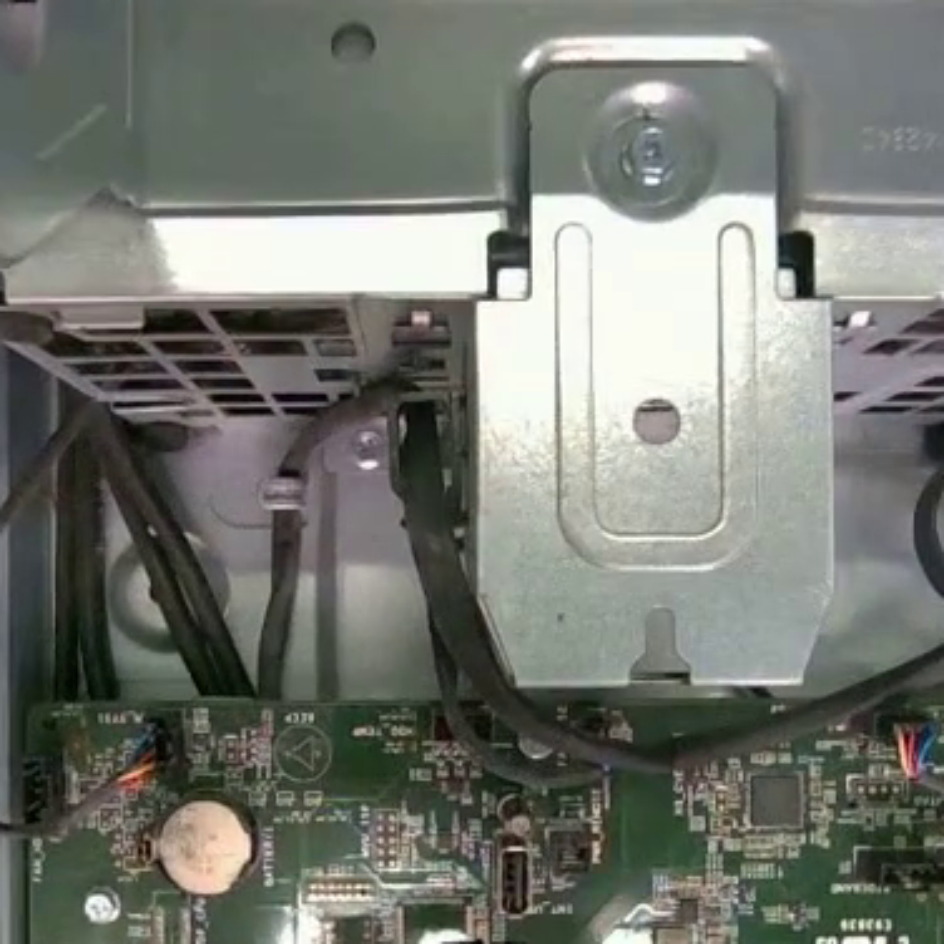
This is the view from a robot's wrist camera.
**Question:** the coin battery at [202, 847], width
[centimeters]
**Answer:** The real-world width of the coin battery at [202, 847] is close to 2.0 centimeters.

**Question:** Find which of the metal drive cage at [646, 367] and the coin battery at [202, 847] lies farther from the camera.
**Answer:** Between the metal drive cage at [646, 367] and the coin battery at [202, 847], the more distant from the lens is the coin battery.

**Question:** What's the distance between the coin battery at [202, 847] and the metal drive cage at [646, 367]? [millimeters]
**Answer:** A string stretched from the coin battery at [202, 847] to the metal drive cage at [646, 367] would measure 136 millimeters.

